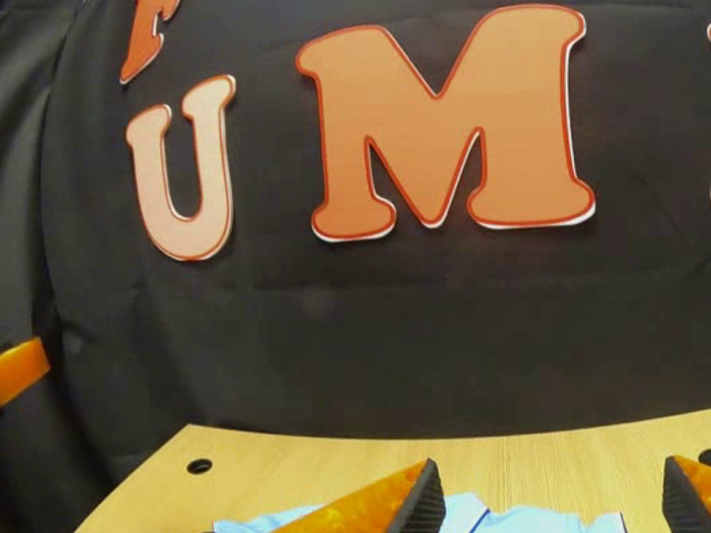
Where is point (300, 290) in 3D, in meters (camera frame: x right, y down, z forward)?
(-0.081, 0.038, 0.628)

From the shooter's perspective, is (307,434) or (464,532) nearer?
(464,532)

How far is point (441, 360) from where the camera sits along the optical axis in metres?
0.592

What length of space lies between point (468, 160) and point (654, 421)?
51.7cm

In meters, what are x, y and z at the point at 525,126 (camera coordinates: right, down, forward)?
(0.179, -0.182, 0.440)

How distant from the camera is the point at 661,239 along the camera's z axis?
42.6 centimetres

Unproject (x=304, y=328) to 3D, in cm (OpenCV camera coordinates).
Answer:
(-8.1, 10.3, 65.3)

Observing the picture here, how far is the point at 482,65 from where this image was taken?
1.431 feet

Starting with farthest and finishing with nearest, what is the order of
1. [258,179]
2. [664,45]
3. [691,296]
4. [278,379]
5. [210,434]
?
[210,434], [278,379], [258,179], [691,296], [664,45]

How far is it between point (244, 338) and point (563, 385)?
1.654ft

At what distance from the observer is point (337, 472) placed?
2.036 feet

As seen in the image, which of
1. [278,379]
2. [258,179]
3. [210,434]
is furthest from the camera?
[210,434]

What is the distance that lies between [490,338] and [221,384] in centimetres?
50.6

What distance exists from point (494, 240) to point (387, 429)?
1.313 feet

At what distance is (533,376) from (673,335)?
209 mm

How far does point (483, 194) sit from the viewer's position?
1.581 feet

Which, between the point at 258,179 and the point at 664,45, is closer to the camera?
the point at 664,45

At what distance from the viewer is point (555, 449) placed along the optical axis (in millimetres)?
530

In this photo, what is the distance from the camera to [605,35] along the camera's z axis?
377 millimetres

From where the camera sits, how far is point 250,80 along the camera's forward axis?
556mm

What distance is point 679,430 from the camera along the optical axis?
458mm

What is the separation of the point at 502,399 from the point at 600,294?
0.232 metres

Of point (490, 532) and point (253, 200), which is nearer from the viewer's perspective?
point (490, 532)
